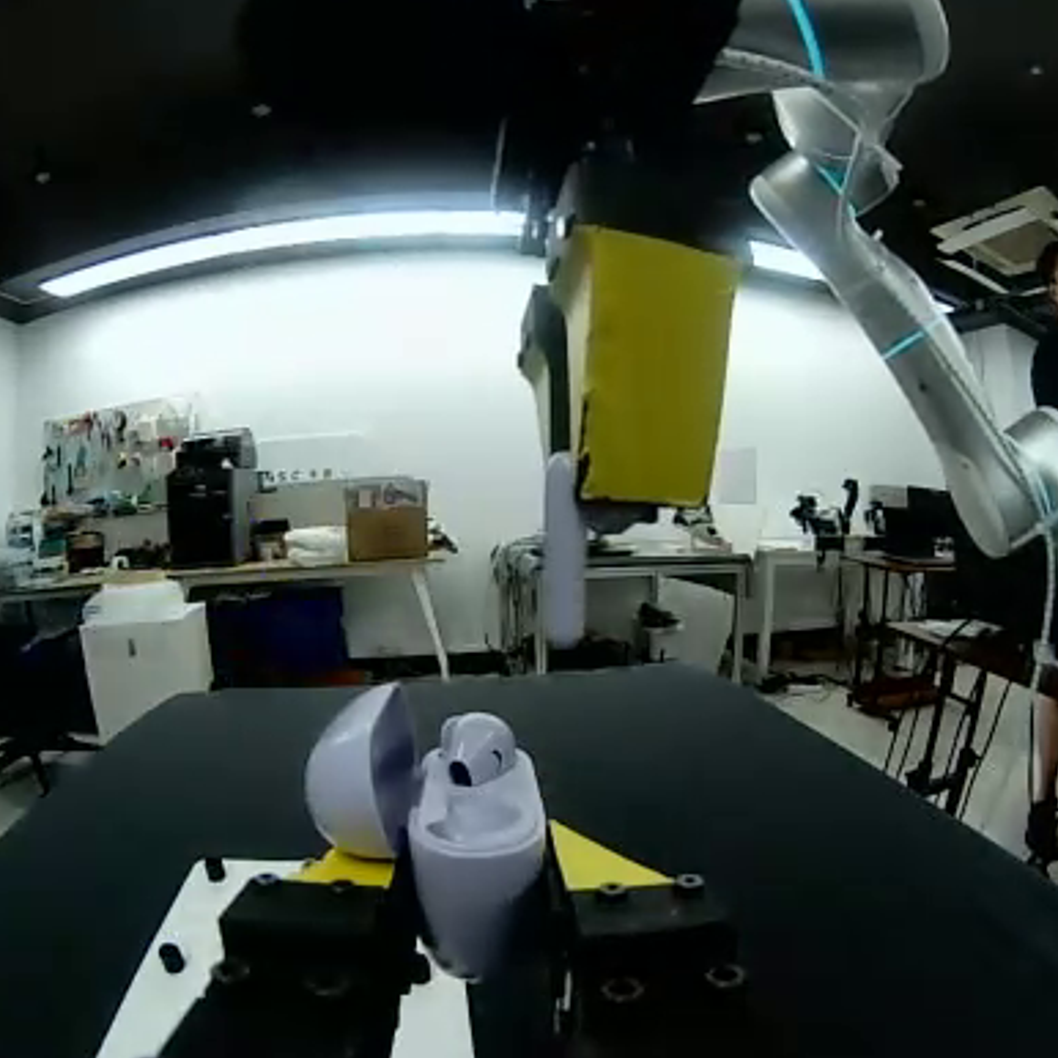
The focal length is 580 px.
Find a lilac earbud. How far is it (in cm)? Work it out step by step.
Position in the image: (481, 749)
Edges: (442, 749), (516, 749)
Span in the image = 516 - 442 = 74 px
Physical span ~ 1.5 cm
Depth = focal length * physical span / span in the image = 580 * 1.5 / 74 = 11.8 cm
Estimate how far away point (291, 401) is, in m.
2.898
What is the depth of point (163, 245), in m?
2.210
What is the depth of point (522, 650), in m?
2.736
